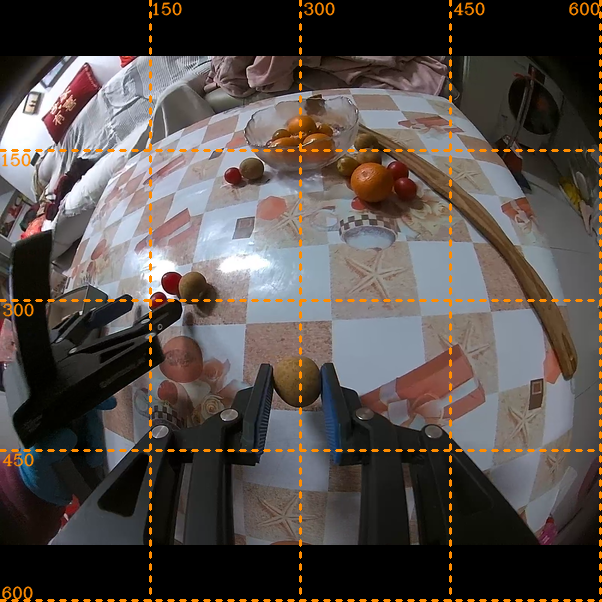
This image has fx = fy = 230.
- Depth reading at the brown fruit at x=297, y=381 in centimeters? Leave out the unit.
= 10.3
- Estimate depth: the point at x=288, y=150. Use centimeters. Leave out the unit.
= 16.7
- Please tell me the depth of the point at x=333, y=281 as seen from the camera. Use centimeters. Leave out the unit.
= 17.1
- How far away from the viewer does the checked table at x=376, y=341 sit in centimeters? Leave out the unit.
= 15.2
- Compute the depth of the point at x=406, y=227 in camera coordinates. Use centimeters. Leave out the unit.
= 17.0
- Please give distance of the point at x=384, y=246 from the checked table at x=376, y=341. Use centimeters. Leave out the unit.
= 7.6
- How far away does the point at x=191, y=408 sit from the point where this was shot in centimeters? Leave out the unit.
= 16.7
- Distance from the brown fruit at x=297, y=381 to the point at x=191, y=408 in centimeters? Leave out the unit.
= 11.9
